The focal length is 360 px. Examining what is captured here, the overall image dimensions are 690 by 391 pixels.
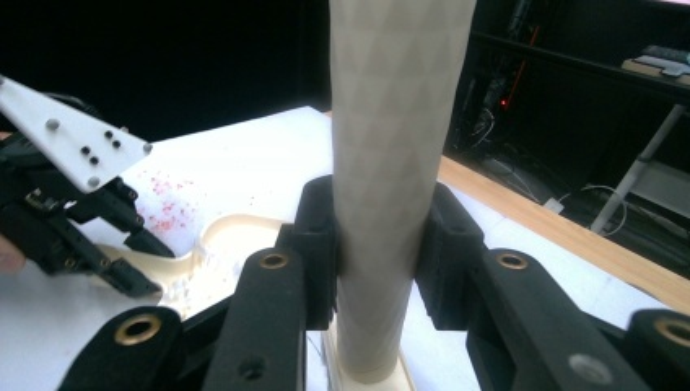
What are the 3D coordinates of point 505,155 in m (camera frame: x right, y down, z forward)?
(0.875, -0.215, 1.918)

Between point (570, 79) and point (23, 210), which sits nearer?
point (23, 210)

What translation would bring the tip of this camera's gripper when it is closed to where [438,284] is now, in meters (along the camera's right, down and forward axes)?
(0.012, 0.014, -0.033)

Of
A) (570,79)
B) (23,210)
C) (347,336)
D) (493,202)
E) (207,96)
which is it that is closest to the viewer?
(347,336)

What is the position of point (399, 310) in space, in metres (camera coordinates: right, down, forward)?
(0.016, 0.033, 0.103)

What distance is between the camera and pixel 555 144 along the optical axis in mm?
1650

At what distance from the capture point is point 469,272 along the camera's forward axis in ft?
0.251

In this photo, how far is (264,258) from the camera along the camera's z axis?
0.237 feet

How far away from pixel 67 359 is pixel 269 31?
1278 mm

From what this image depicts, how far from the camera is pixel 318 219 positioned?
0.270 ft

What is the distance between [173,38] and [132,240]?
37.83 inches

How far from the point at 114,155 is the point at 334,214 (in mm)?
198

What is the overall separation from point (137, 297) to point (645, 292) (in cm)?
48.7

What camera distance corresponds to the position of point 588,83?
1458 millimetres

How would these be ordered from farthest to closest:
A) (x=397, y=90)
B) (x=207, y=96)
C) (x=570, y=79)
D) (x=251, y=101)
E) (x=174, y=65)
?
(x=570, y=79), (x=251, y=101), (x=207, y=96), (x=174, y=65), (x=397, y=90)

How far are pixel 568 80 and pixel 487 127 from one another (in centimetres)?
39.7

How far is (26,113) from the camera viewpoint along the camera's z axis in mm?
179

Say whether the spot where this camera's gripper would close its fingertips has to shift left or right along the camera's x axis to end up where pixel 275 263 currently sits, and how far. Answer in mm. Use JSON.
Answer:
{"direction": "left", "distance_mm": 23}

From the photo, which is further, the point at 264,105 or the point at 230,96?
the point at 264,105

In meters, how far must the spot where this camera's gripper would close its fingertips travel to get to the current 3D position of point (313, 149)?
0.424

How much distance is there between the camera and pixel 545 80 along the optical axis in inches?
64.63

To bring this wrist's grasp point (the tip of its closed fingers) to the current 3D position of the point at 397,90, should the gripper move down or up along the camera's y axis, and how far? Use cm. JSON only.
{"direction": "up", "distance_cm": 2.5}

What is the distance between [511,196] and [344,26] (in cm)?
50.7

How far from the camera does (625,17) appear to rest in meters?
1.399

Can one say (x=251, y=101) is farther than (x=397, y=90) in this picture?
Yes

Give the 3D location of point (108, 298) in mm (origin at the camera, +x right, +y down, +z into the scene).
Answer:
(-192, 84, 285)

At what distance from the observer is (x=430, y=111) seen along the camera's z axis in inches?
2.61
